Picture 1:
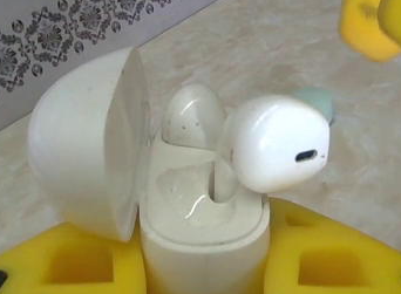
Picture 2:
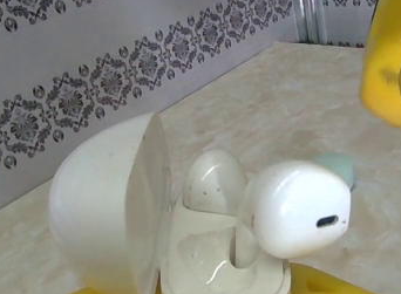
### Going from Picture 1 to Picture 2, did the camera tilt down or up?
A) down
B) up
B)

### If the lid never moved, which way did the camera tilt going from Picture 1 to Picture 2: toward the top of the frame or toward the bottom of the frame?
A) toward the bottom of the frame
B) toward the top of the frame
B)

